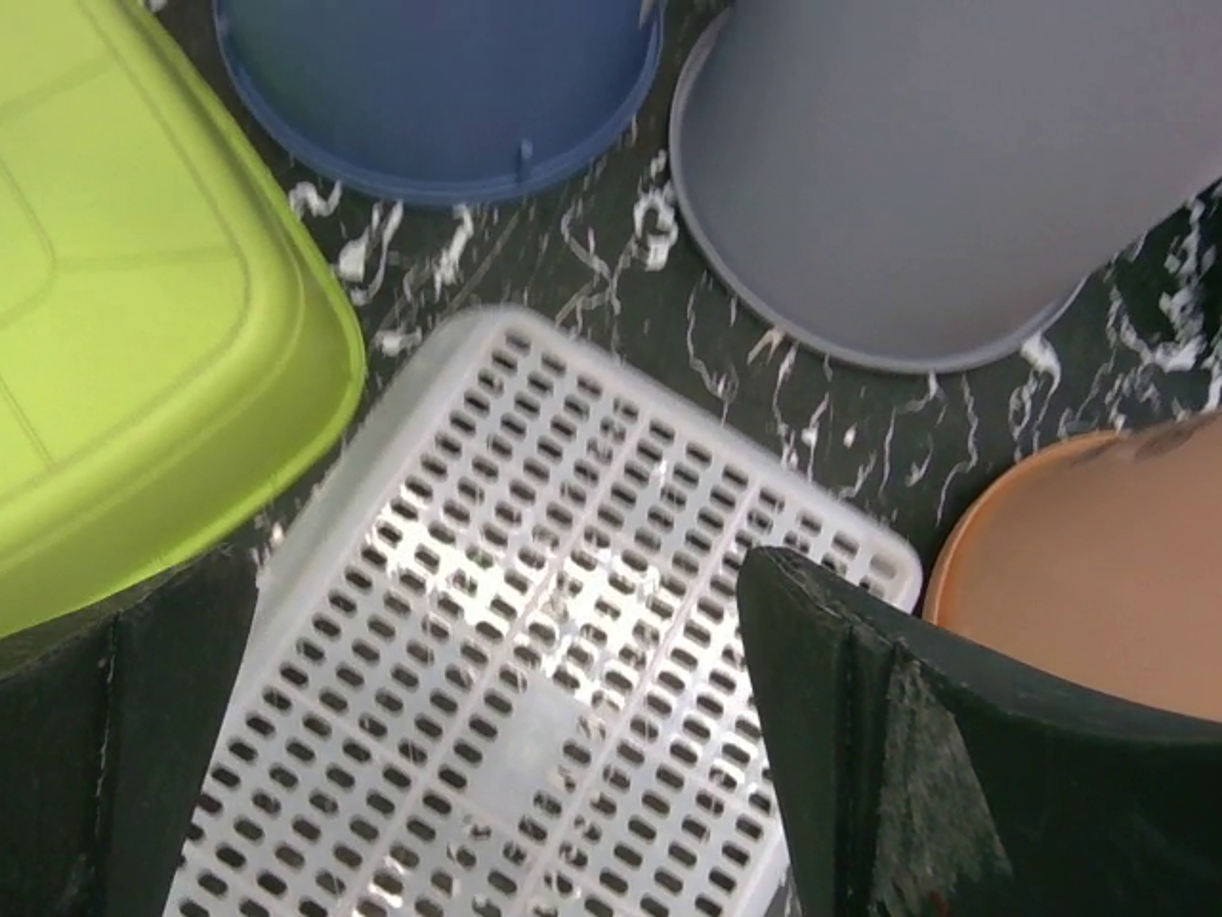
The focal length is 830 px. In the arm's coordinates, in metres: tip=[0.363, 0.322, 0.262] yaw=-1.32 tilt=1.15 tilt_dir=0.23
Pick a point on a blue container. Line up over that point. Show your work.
Blue container: at (445, 100)
Spot straight below the gripper: (489, 626)
Offset right in the picture ~ -0.020 m
Offset up in the picture ~ 0.236 m
Picture right, in the arm's axes = (cos(yaw), sin(yaw)) = (cos(-1.32), sin(-1.32)) = (0.248, -0.969)
Picture up, in the arm's axes = (-sin(yaw), cos(yaw)) = (0.969, 0.248)
Move = offset right * picture right + offset up * picture up = -0.020 * (0.248, -0.969) + 0.236 * (0.969, 0.248) = (0.224, 0.078) m
Target = tip + move = (0.363, 0.322) + (0.224, 0.078) = (0.587, 0.400) m
Length of the move = sqrt(0.224**2 + 0.078**2) = 0.237 m
Lined up already (within 0.02 m)? 0.237 >= 0.02, so no
